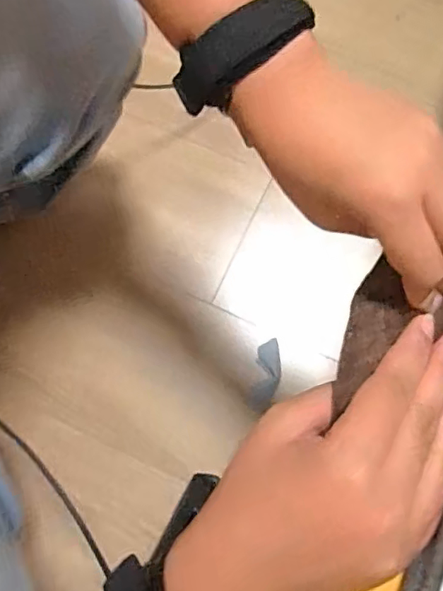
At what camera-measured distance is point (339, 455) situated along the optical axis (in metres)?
0.237

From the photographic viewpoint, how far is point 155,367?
0.709 m

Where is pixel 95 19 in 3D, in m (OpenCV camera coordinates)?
(-0.084, -0.186, 0.366)

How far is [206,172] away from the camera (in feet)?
2.424

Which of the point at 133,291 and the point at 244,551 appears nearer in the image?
the point at 244,551

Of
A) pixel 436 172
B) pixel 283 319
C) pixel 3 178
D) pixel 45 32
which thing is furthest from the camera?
pixel 283 319

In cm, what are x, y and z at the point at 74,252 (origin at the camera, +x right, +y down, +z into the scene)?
(-19.0, -6.1, 75.2)

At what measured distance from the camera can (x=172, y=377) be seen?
2.312 ft

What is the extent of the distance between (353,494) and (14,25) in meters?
0.335

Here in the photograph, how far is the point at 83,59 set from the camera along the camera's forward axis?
38.0cm

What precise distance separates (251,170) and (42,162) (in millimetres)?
346

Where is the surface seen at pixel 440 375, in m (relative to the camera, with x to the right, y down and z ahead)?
(0.105, 0.037, 0.264)

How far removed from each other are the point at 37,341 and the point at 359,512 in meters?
0.564

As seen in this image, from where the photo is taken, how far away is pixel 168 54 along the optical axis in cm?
70.7

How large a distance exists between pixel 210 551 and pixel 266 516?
1.30 inches

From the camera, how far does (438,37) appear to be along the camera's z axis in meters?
0.768

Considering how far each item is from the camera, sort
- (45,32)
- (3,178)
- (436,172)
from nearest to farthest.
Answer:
(436,172)
(45,32)
(3,178)

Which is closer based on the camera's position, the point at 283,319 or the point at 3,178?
the point at 3,178

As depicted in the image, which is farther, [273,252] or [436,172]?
[273,252]

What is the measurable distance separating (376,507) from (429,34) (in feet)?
2.489

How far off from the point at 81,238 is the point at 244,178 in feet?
0.752

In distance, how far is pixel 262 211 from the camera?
725 millimetres

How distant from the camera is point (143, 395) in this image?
703 millimetres
